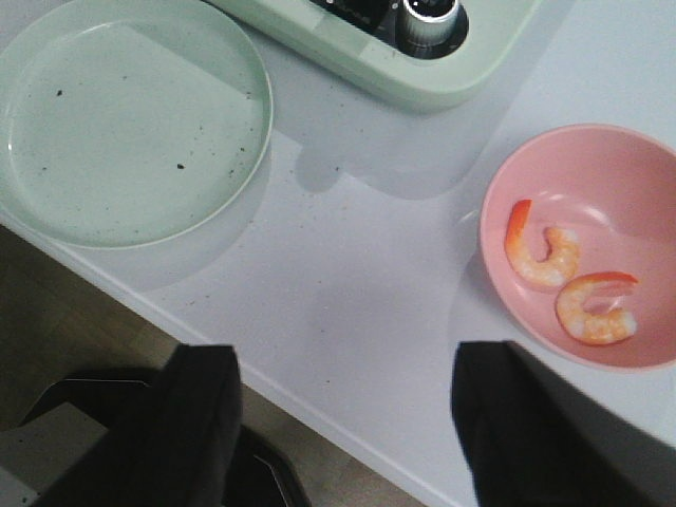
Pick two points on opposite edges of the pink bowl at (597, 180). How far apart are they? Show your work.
Actual size: about 13.0 cm
Opposite edges: (577, 126), (577, 359)
Size in pixels = 359 - 126 = 233 px
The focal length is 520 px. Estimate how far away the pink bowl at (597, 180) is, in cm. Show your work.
Distance = focal length * actual size / size in pixels = 520 * 13.0 / 233 = 29.0 cm
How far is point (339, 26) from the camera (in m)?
0.308
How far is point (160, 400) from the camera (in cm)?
9.0
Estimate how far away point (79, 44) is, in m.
0.360
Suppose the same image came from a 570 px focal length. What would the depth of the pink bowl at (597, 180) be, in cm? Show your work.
Distance = focal length * actual size / size in pixels = 570 * 13.0 / 233 = 31.8 cm
